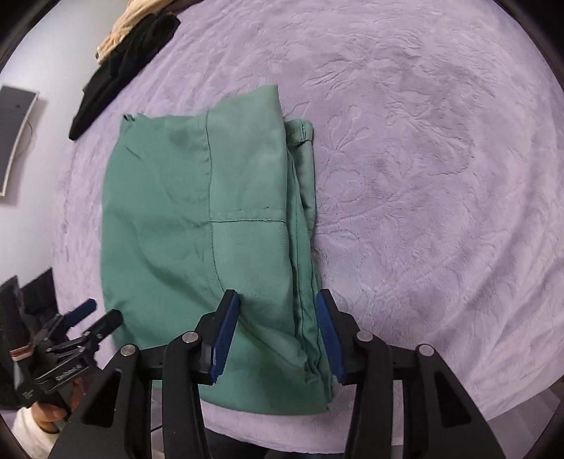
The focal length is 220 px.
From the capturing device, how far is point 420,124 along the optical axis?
137 mm

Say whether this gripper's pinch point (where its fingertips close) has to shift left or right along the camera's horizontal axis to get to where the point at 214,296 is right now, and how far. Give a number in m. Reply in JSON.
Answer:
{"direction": "left", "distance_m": 0.049}

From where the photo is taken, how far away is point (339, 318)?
90mm

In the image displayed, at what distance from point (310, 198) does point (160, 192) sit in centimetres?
13.5

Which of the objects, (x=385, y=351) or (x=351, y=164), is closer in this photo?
(x=385, y=351)

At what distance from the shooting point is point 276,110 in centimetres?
14.7

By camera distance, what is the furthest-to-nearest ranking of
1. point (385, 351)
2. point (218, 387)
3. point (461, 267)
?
point (218, 387), point (461, 267), point (385, 351)

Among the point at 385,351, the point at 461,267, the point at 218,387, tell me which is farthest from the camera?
the point at 218,387

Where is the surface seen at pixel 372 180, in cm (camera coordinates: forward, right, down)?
(15.4, 7.6, -4.7)

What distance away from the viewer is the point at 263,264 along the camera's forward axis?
142 mm

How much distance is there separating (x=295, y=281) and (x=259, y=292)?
26 mm

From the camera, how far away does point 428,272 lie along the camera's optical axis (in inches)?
5.26

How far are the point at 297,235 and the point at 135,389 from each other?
0.419 ft

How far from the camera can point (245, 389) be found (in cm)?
14.4

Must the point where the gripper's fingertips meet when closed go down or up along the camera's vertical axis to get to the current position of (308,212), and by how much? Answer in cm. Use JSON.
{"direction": "up", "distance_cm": 5.9}

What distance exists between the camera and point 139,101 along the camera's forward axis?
0.930 feet

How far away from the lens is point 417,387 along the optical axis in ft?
0.162

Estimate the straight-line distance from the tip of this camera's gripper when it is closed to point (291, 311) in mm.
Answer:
15

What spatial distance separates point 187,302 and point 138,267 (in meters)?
0.067

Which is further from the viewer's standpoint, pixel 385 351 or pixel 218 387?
pixel 218 387

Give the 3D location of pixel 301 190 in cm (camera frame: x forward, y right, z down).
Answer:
(17.3, 2.0, -4.1)

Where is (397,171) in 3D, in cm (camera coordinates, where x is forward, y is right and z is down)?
(14.6, 9.6, -5.5)

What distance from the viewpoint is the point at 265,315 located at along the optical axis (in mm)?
137

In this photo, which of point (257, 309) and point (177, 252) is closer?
point (257, 309)

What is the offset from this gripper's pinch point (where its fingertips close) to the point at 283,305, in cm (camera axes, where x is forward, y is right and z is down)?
(0.5, 0.4, 0.5)

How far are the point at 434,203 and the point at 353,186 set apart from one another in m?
0.068

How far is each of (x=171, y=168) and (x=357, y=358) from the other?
0.687ft
